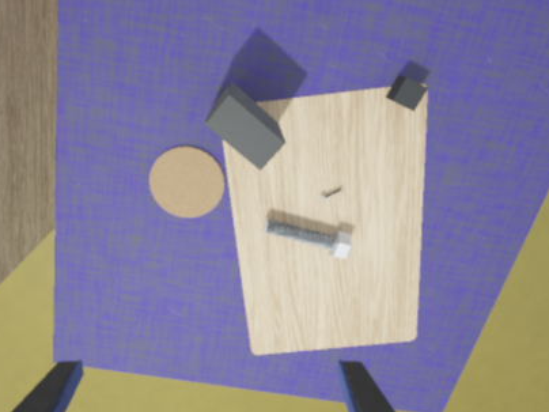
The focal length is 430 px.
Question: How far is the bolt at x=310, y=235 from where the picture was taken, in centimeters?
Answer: Its depth is about 53.2 centimeters.

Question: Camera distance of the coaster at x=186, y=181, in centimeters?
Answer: The camera is 51.4 centimeters from the coaster at x=186, y=181.

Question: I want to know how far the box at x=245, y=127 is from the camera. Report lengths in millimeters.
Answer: It's 398 millimeters away.

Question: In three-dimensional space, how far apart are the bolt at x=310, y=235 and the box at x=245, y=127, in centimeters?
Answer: Around 18.8 centimeters, point to point.

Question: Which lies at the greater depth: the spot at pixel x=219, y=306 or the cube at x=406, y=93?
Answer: The more distant is the spot at pixel x=219, y=306.

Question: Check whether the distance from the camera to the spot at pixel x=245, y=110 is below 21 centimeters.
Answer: Nope.

